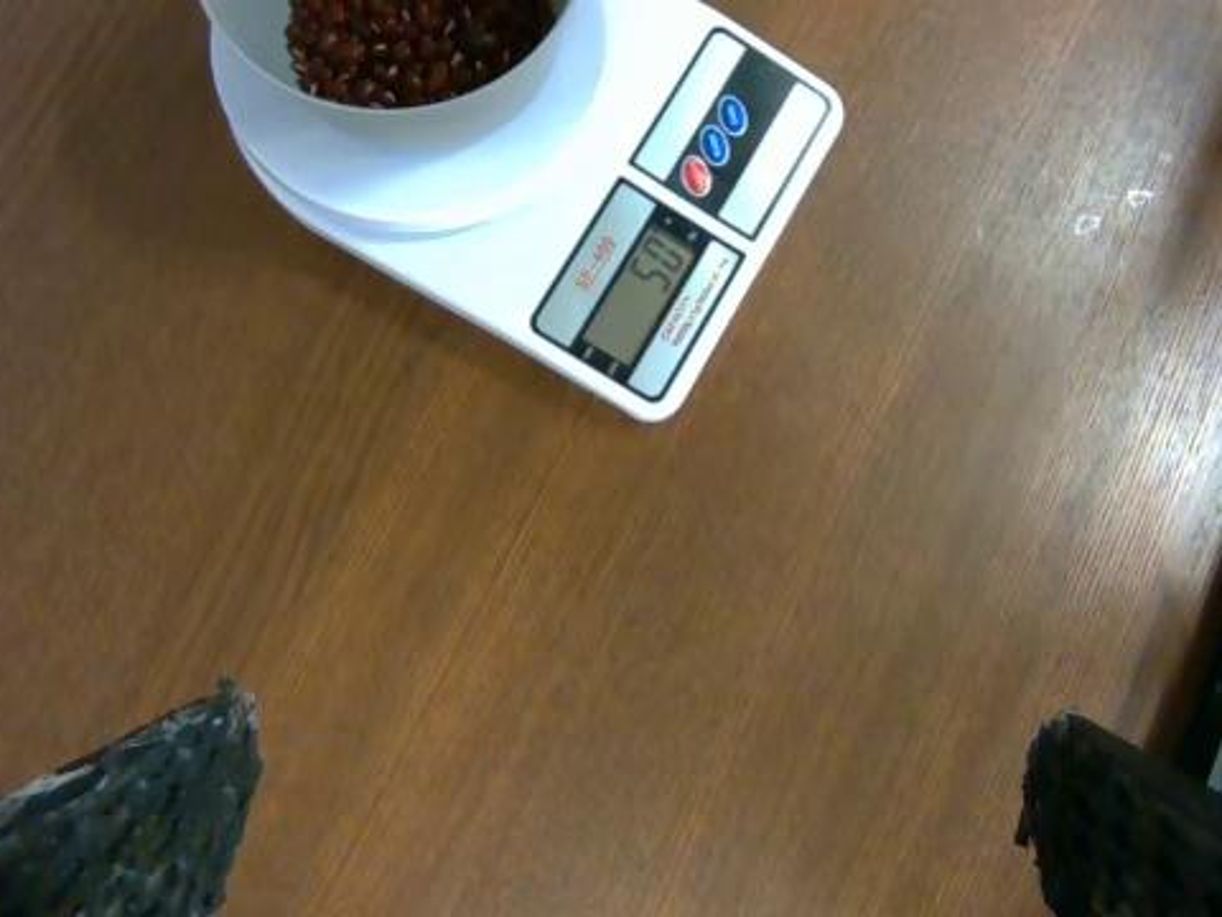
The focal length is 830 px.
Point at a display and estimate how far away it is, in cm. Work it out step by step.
Location: (645, 289)
Edge pixels: (607, 352), (675, 238)
Size in the image = sqrt((675 - 607)**2 + (352 - 238)**2) = 133 px
True size ~ 5.1 cm
Depth = focal length * true size / size in the image = 830 * 5.1 / 133 = 31.8 cm
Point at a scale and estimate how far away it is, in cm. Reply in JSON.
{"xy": [579, 212], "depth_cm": 30.5}
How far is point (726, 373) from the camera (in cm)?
32.2
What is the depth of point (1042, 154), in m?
0.34
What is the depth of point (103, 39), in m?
0.33
